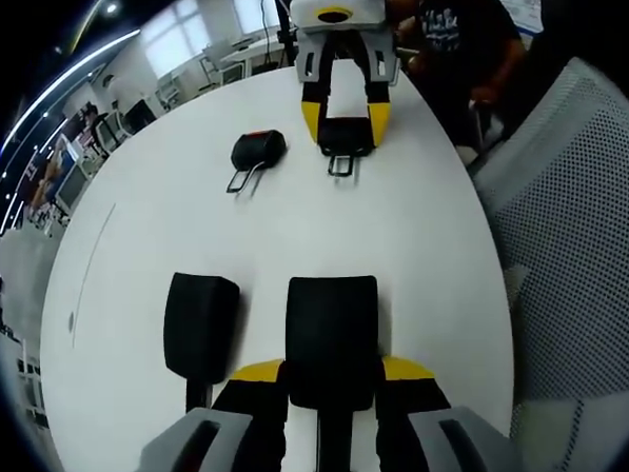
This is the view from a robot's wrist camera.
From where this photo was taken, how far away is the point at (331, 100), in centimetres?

~29.1cm

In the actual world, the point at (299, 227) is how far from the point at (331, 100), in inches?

~9.1in

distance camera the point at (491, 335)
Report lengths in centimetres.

~10.2cm

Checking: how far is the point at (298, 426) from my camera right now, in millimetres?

~99mm

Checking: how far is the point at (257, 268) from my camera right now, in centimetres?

~16.0cm

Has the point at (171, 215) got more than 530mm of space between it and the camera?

no

